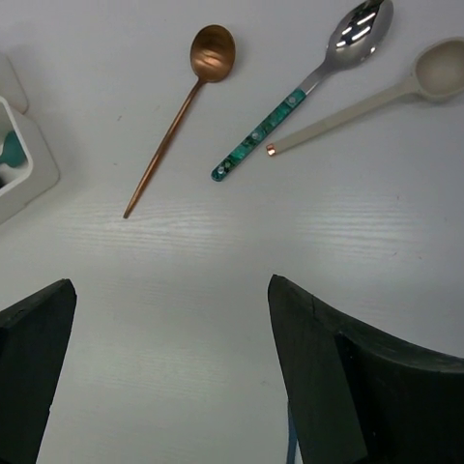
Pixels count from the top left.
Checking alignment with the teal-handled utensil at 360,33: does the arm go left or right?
right
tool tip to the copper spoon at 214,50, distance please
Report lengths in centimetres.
29.6
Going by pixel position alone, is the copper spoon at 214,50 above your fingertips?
yes
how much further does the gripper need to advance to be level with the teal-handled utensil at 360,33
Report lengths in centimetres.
26.1
